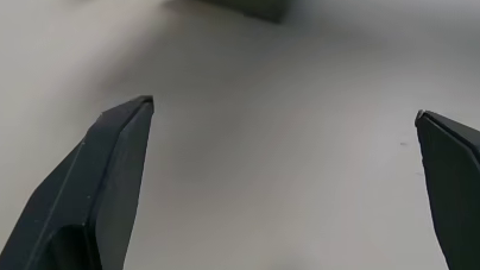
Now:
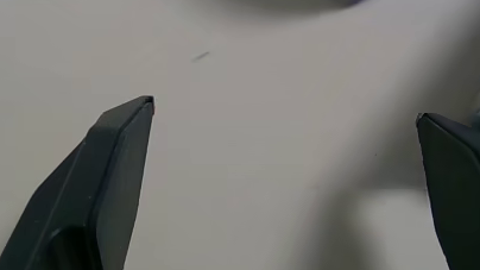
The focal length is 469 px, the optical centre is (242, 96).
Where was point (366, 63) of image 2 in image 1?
out of view
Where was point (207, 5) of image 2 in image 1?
out of view
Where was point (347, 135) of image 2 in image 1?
out of view
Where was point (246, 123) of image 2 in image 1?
out of view
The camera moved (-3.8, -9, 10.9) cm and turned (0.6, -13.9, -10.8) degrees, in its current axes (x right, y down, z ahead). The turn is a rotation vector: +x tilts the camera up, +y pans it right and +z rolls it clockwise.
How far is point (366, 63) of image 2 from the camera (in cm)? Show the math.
Same point in image 1: out of view, so can't triangulate
Depth by eye: about 18.7 cm
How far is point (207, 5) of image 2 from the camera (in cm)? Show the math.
Same point in image 1: out of view, so can't triangulate
Depth by eye: about 21.4 cm
